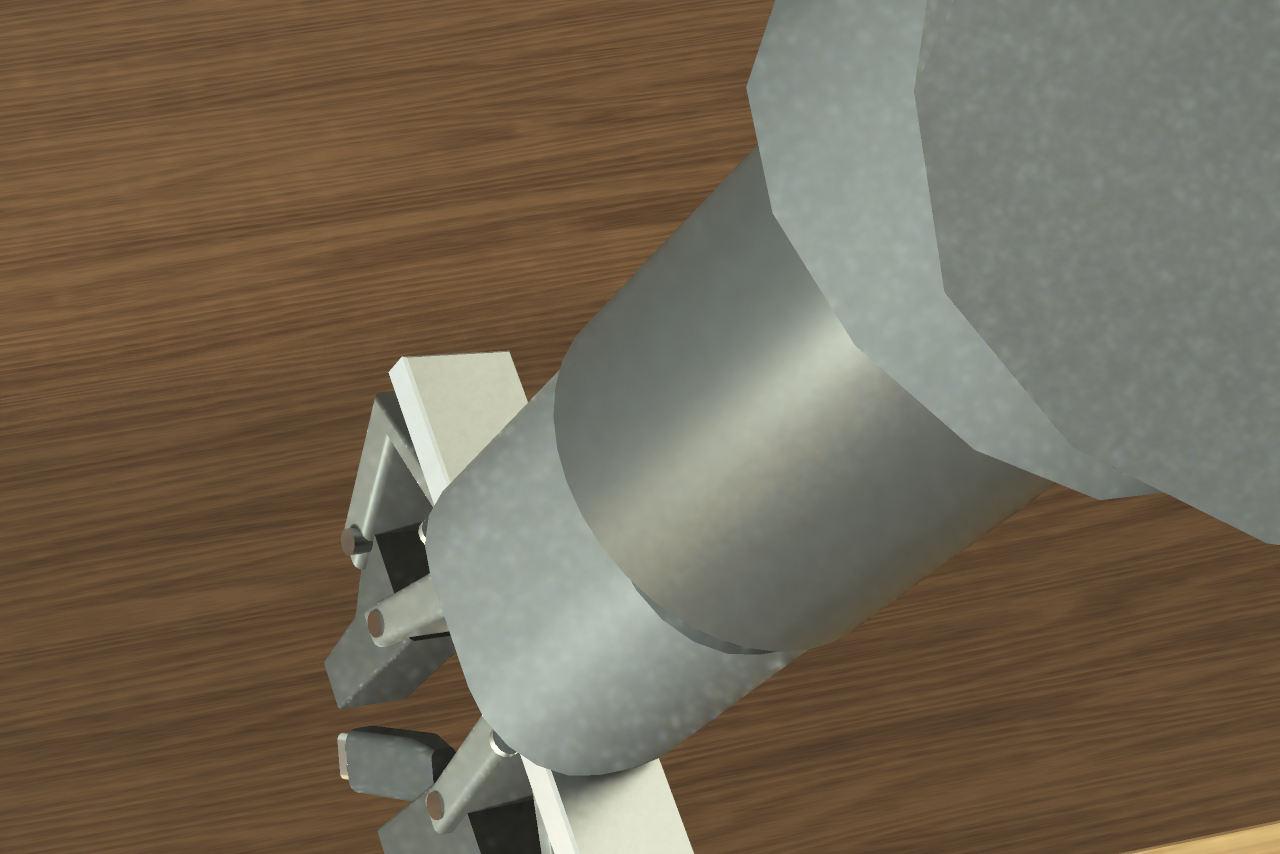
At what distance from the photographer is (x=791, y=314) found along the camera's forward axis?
0.253 m

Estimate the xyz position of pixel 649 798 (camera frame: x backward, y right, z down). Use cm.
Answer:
(-33.6, 0.1, 5.6)

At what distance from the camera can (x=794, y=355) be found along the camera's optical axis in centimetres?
25.5

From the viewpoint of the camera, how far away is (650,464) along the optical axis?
10.89 inches

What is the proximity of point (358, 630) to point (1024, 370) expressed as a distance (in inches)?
7.80

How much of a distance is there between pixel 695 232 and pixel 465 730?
4.519 ft

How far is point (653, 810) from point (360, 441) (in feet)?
4.920

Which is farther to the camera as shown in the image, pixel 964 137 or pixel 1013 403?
pixel 1013 403

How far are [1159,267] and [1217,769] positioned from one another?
148.3cm

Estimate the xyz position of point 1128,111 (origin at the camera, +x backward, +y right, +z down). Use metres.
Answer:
(-0.178, 0.039, -0.025)

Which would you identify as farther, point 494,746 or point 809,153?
point 494,746

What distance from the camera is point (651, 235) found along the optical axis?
1988 millimetres

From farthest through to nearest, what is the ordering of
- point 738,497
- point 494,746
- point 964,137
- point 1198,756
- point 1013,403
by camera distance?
point 1198,756 > point 494,746 > point 738,497 > point 1013,403 > point 964,137

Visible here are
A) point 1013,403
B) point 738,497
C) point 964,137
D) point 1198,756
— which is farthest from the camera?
point 1198,756

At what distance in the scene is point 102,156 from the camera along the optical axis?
6.753ft

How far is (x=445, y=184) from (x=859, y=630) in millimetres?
613

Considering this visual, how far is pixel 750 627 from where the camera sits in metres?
0.287

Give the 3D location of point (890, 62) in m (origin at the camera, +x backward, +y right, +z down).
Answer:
(-0.224, 0.025, -0.036)

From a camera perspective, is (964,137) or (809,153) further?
(809,153)

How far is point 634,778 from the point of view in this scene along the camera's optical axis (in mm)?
336

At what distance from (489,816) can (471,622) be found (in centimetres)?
4.6

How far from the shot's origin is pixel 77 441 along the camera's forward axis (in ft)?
5.955

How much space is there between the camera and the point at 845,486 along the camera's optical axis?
262mm
